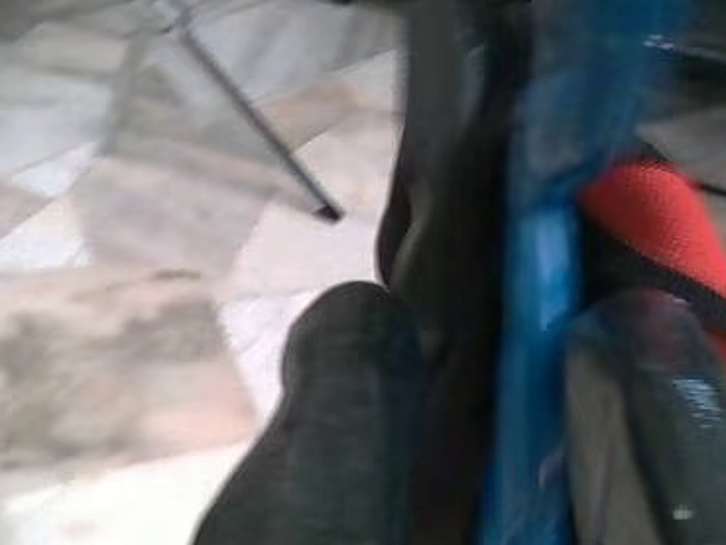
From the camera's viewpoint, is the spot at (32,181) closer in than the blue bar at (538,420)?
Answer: no
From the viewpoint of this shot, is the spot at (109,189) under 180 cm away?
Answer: yes
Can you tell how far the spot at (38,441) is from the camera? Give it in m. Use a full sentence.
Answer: The distance between the lens and the spot at (38,441) is 0.964 m.
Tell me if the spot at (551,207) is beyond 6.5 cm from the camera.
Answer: yes
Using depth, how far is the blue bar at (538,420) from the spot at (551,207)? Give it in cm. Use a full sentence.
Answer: distance from the blue bar at (538,420) to the spot at (551,207) is roughly 2.9 cm
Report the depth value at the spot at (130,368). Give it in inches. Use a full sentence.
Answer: The distance between the lens and the spot at (130,368) is 40.3 in.
